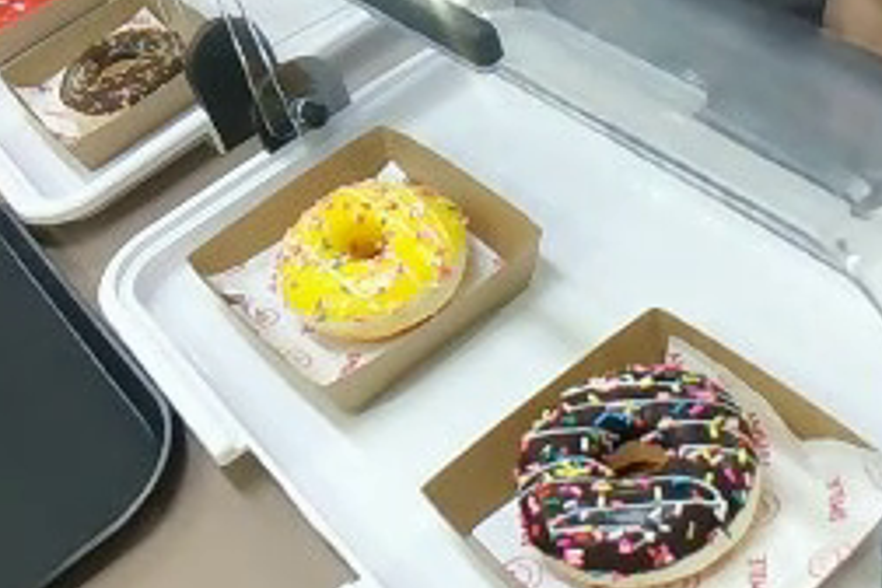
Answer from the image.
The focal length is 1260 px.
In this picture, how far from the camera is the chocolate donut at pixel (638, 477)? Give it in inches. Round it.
18 in

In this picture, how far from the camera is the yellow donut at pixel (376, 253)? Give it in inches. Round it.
24 in

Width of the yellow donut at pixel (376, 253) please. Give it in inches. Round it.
4 in

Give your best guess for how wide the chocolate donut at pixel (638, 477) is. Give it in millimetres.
88 mm

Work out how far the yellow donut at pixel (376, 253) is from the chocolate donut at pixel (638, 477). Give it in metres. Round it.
0.20 m

